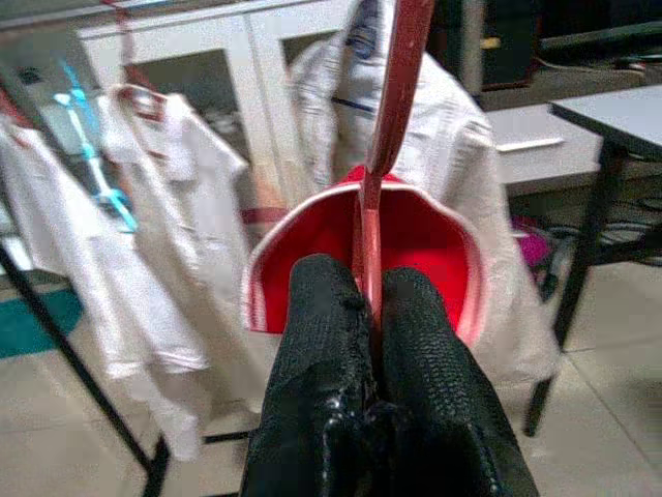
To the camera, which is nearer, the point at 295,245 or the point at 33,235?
the point at 295,245

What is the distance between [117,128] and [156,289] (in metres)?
0.210

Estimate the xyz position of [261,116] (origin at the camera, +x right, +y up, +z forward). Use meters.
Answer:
(-0.158, 0.291, 0.950)

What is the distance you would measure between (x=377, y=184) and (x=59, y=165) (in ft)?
1.547

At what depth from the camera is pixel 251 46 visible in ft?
2.908

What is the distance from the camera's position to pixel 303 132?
1.775ft

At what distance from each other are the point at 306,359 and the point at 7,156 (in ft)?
2.016

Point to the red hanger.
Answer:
(388, 124)

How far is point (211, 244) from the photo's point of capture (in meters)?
0.511

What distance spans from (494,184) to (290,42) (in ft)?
2.166

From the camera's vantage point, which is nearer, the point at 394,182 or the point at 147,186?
the point at 394,182

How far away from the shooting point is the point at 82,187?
1.489 ft

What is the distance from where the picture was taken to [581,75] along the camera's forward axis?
0.947 m

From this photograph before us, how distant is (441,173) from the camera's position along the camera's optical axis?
1.424 ft

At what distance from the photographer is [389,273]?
90 millimetres

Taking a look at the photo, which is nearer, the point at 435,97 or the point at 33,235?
the point at 435,97

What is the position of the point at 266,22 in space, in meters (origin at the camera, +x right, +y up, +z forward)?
(-0.133, 0.463, 0.866)

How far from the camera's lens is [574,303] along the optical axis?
0.646 metres
